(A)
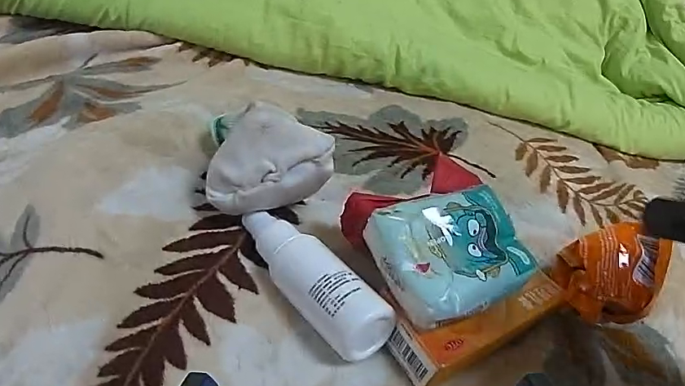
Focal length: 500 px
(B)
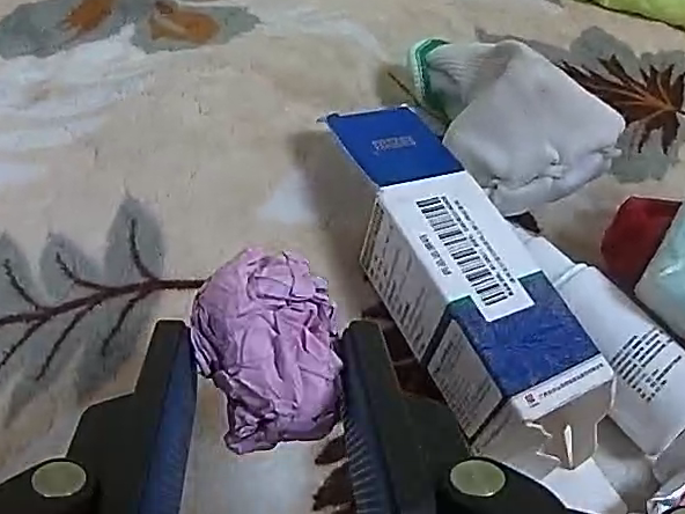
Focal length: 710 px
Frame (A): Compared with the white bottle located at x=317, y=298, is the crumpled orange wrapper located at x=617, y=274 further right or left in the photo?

right

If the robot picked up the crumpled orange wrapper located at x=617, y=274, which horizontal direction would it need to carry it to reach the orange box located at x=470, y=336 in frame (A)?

left

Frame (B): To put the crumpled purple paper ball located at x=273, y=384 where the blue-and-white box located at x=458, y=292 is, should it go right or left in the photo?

right

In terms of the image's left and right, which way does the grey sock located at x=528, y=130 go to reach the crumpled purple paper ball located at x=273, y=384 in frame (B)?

left

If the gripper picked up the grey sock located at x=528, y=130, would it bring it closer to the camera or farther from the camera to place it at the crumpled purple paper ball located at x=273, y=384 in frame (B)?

closer

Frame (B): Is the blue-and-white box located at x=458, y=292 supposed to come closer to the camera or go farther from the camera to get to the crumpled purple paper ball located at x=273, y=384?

closer

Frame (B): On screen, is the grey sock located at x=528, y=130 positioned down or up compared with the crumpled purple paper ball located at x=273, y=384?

up

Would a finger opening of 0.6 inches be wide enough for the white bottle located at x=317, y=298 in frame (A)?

No.

